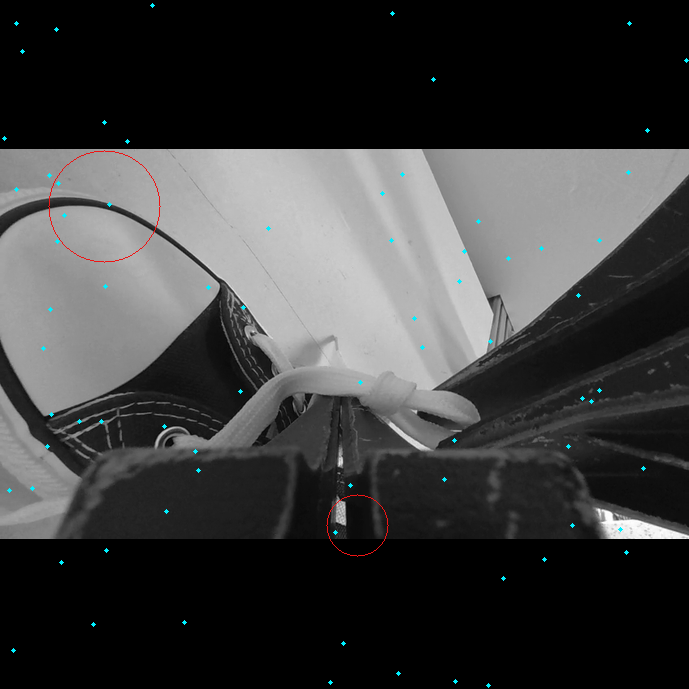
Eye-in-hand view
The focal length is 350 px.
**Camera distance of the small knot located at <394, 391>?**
Roughly 10.4 centimeters from the viewpoint.

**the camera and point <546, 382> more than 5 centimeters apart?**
Yes

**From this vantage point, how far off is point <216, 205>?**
I'd say 18.4 centimeters.

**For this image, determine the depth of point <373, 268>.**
It's roughly 30.6 centimeters from the lens.

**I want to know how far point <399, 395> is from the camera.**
Somewhere near 10.3 centimeters.

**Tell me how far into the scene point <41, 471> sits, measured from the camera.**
Close to 8.8 centimeters.

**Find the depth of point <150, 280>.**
Its depth is about 10.5 centimeters.

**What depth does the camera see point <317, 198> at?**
Maybe 26.4 centimeters.

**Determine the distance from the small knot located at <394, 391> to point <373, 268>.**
About 21.8 centimeters apart.

